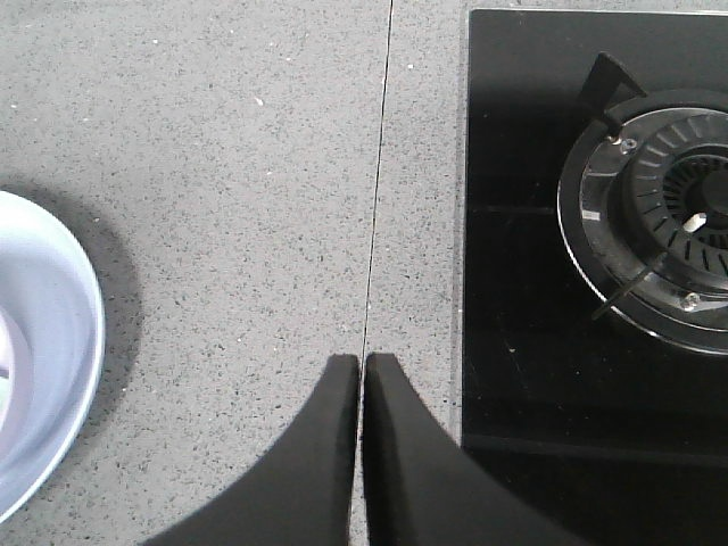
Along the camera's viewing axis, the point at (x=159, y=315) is thirty-six centimetres out.
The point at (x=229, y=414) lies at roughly thirty-three centimetres from the camera.
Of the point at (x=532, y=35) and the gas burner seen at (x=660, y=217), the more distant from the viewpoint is the point at (x=532, y=35).
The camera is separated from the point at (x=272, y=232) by thirty-eight centimetres.
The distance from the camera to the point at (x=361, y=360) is thirty-four centimetres.
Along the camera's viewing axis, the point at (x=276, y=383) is thirty-four centimetres out.
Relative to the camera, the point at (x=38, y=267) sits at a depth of thirty-six centimetres.
